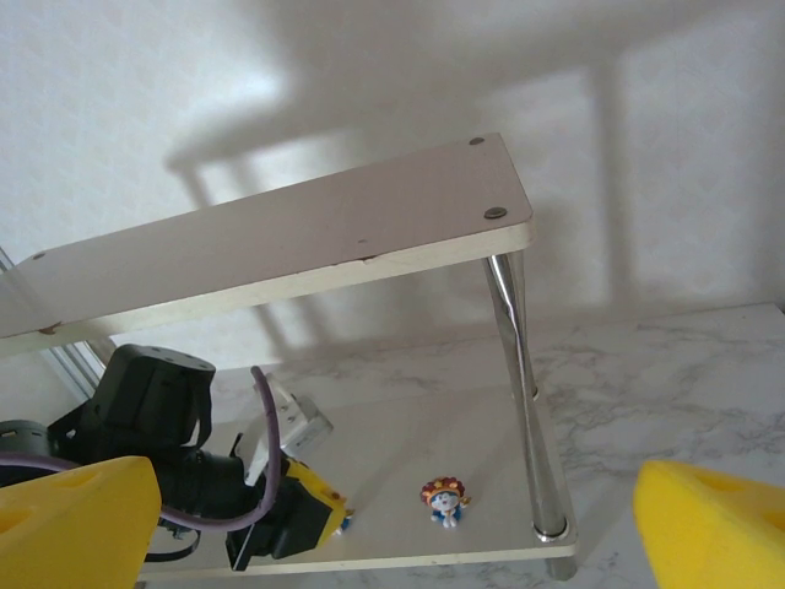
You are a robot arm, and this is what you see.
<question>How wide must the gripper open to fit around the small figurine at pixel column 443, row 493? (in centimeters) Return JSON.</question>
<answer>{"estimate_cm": 3.1}</answer>
